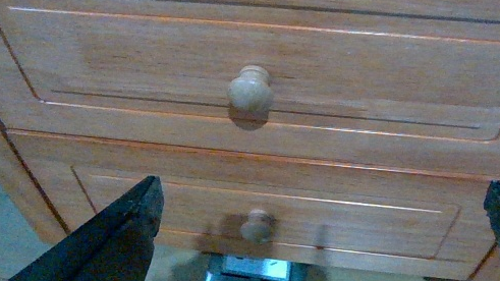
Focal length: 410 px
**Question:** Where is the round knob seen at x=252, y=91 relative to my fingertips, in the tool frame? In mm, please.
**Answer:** The hand-frame displacement from the fingertips to the round knob seen at x=252, y=91 is 27 millimeters to the left, 28 millimeters down and 110 millimeters forward.

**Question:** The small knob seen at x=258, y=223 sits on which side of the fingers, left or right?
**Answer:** Left.

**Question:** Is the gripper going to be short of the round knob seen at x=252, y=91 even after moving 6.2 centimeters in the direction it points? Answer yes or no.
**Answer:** Yes.

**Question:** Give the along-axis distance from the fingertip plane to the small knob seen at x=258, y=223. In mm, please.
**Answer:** Roughly 146 millimeters.

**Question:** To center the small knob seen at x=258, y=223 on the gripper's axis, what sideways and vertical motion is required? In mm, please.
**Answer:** You'd move 30 millimeters to the left and 160 millimeters down.

